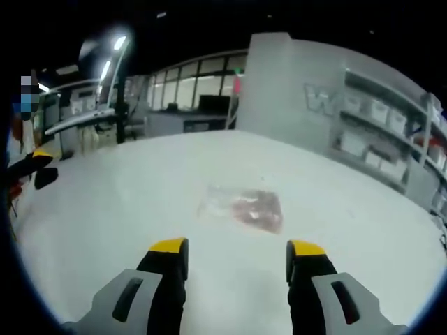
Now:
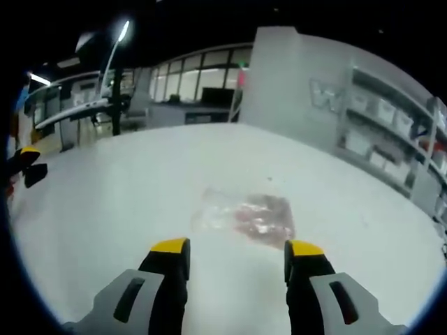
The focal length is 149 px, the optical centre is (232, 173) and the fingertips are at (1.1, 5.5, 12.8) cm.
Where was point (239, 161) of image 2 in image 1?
[237, 164]
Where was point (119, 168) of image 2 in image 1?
[123, 174]
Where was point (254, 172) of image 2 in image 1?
[250, 173]
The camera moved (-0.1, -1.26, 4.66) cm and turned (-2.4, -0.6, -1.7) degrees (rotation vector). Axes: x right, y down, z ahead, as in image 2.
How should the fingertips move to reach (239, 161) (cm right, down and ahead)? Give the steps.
In image 1: (237, 164)
Lens distortion: small
With the camera's turn undone = (237, 164) rotated by (2.4, 0.6, 1.7) degrees = (239, 158)
Shift in y = 158 - 161 = -3 px, too small to triangulate
Depth ~ 36.5 cm
Right of the camera = (x - centre x) * depth / focal length = (239 - 232) * 36.5 / 149 = 1.7 cm
Down from the camera = (y - centre y) * depth / focal length = (161 - 173) * 36.5 / 149 = -2.9 cm
Offset = (right, down, depth) - fingertips = (1.7, -2.9, 36.5) - (1.1, 5.5, 12.8) = (0.6, -8.4, 23.7) cm
Would closing now pinch that exact spot? no
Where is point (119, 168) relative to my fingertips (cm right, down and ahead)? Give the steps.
In image 1: (123, 174)
Lens distortion: too large to triangulate
Depth ~ 23.4 cm
Right of the camera ~ -22.8 cm
Down from the camera ~ -1.0 cm
Offset = (right, down, depth) - fingertips = (-22.8, -1.0, 23.4) - (1.1, 5.5, 12.8) = (-23.9, -6.5, 10.6) cm
Would closing now pinch that exact spot? no
